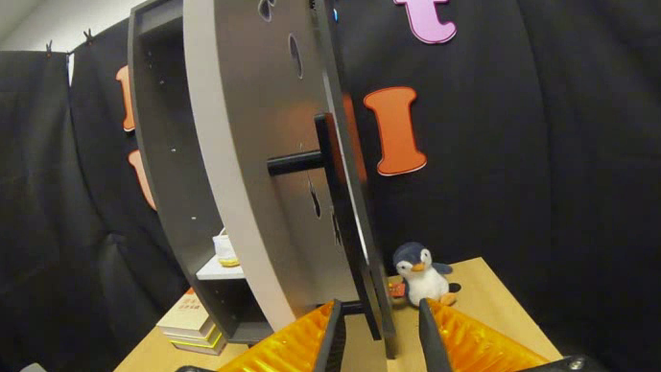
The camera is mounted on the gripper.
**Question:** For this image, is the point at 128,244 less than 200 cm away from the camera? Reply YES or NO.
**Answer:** YES

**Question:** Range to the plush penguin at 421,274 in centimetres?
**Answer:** 71.1 cm

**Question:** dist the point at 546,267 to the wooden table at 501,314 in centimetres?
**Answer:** 50.8 cm

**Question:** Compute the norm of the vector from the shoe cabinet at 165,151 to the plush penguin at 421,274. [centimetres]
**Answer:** 65.2 cm

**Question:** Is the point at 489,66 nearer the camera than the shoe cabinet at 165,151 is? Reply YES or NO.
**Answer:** NO

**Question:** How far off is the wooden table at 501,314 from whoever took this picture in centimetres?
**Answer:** 59.8 cm

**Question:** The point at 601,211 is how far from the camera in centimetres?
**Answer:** 71.3 cm

